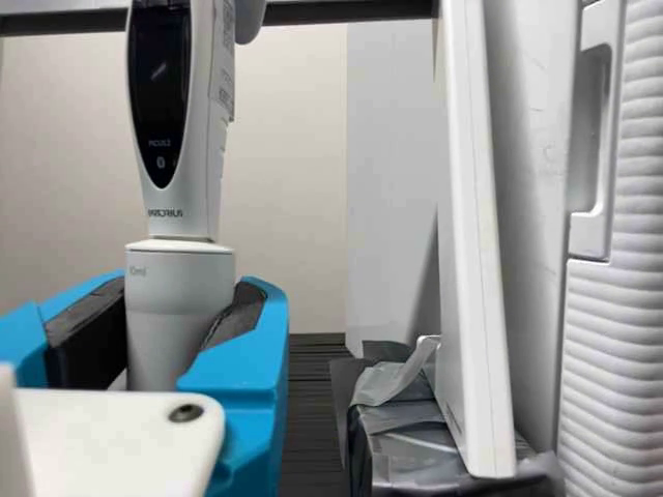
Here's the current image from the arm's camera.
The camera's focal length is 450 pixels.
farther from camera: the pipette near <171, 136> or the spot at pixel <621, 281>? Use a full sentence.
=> Checking the pipette near <171, 136> against the spot at pixel <621, 281>, the farther from the camera turns out to be the spot at pixel <621, 281>.
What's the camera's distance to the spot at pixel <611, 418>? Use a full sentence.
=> The estimated depth of the spot at pixel <611, 418> from the camera is 20 cm.
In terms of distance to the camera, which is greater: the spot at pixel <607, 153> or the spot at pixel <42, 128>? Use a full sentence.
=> Comparing the spot at pixel <607, 153> with the spot at pixel <42, 128>, the object at greater depth is the spot at pixel <42, 128>.
